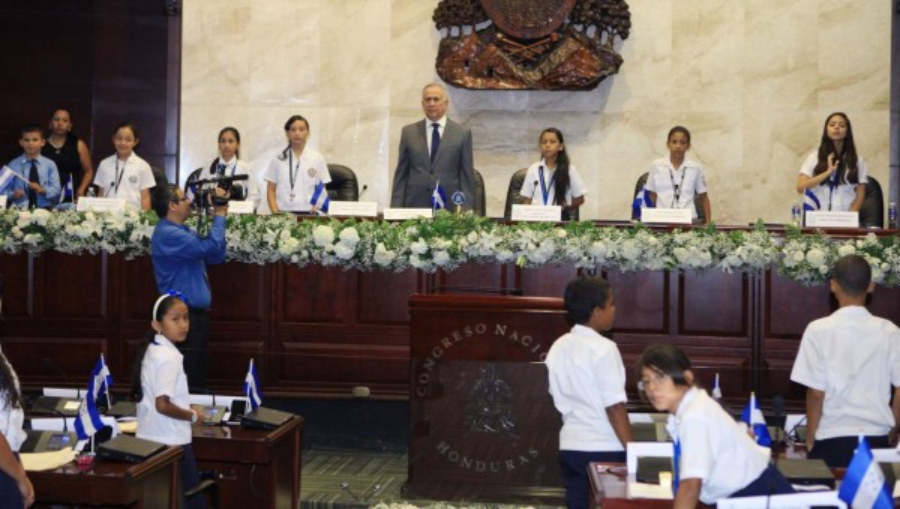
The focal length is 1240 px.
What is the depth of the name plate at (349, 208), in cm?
925.0
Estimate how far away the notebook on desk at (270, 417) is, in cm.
617.6
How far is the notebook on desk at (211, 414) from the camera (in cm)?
633.6
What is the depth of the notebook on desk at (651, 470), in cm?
463.7
